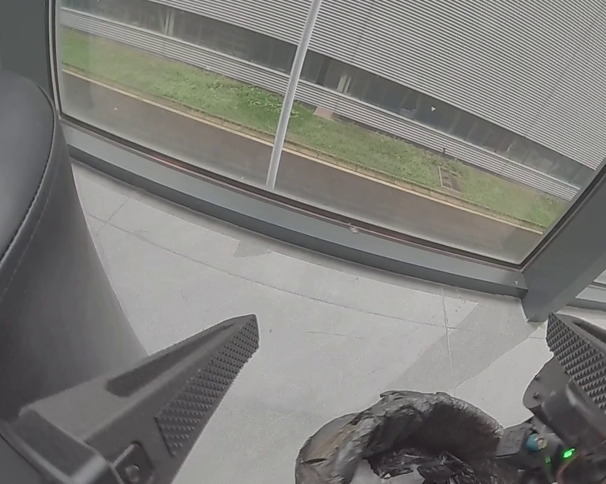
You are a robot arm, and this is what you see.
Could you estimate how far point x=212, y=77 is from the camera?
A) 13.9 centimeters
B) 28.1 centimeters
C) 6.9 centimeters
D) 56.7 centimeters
D
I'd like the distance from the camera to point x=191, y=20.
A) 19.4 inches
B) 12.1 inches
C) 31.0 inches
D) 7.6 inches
A
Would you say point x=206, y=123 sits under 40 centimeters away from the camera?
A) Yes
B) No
B
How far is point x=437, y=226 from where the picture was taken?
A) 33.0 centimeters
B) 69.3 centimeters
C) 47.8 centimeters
B
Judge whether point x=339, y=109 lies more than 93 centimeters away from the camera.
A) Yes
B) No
B
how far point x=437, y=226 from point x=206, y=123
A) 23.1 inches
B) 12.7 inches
A
